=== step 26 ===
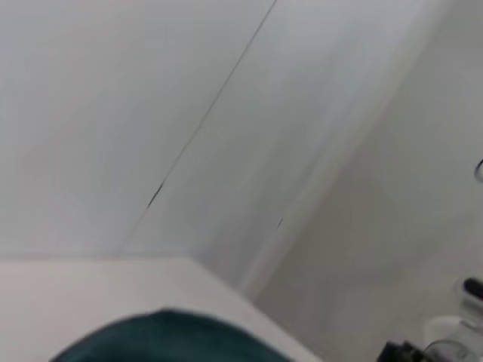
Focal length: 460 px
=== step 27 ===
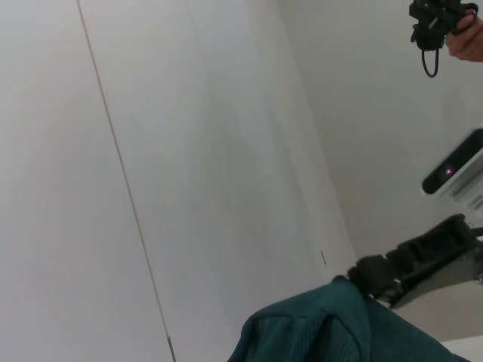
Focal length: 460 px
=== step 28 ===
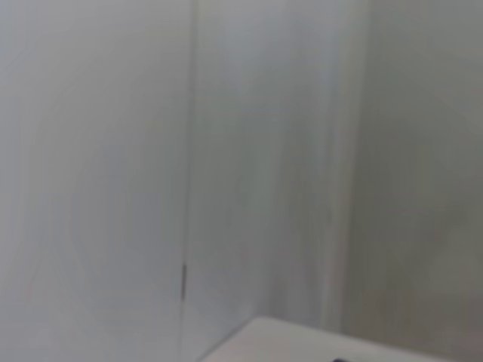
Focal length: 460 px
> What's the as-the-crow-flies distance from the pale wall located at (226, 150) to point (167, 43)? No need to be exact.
Best guess: 0.2 m.
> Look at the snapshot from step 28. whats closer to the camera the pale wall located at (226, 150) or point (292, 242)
The pale wall located at (226, 150) is closer to the camera.
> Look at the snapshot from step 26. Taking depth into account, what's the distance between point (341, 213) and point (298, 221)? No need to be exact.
Around 0.2 m, point to point.
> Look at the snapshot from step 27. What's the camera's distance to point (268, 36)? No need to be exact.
Looks like 1.5 m.
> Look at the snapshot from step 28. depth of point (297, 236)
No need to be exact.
1.0 m or so.
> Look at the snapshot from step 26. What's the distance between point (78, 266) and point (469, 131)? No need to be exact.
Estimated: 1.5 m.
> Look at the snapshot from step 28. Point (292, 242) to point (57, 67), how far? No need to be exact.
approx 0.7 m
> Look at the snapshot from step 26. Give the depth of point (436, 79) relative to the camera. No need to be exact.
The camera is 1.7 m from point (436, 79).
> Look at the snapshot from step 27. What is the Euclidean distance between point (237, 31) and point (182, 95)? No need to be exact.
Close to 0.5 m.
